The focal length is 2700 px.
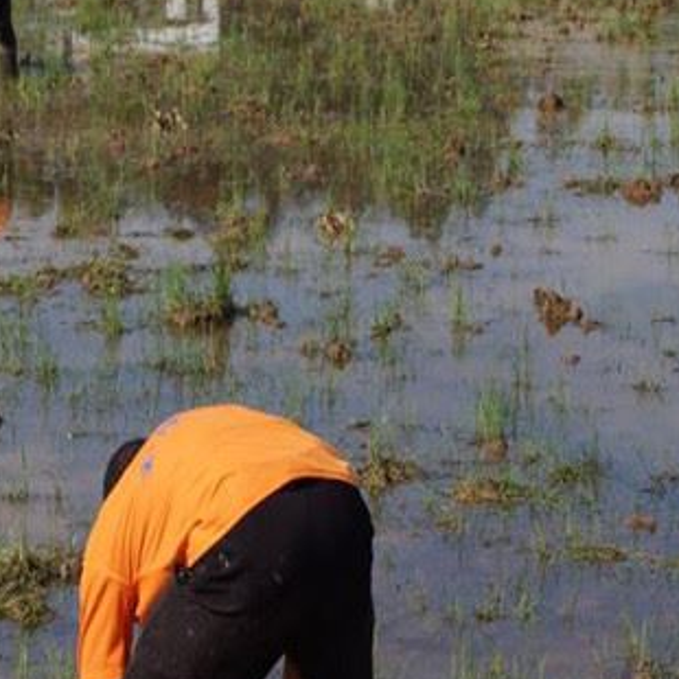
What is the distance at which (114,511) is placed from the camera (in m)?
4.44

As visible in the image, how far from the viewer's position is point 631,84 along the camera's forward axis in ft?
45.8

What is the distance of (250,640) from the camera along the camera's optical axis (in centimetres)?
440

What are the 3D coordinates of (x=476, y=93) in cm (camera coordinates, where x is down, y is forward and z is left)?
(-123, 1345, -68)

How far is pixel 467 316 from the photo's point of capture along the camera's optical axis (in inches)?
352

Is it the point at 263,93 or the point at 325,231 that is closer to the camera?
the point at 325,231

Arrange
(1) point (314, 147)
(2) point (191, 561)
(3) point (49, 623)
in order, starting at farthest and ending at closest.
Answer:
(1) point (314, 147)
(3) point (49, 623)
(2) point (191, 561)

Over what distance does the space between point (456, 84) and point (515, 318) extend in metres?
4.94

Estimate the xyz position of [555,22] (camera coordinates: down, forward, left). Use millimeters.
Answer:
(-1907, 16200, -1300)

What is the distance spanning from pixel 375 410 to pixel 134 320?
1.33m

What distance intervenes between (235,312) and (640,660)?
10.6ft

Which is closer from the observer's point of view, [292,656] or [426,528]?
[292,656]

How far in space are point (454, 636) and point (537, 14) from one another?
425 inches

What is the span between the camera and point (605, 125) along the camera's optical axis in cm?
1262

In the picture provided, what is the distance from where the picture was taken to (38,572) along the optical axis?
6430mm

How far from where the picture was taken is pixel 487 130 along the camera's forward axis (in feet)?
40.9

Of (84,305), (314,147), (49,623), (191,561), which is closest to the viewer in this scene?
(191,561)

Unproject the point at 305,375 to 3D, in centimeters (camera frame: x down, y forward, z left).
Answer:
(11, 817, 10)

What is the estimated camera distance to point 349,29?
15.7 m

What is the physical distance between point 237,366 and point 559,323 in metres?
1.17

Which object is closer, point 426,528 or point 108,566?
point 108,566

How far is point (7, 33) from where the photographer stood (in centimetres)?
1353

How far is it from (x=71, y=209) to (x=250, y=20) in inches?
224
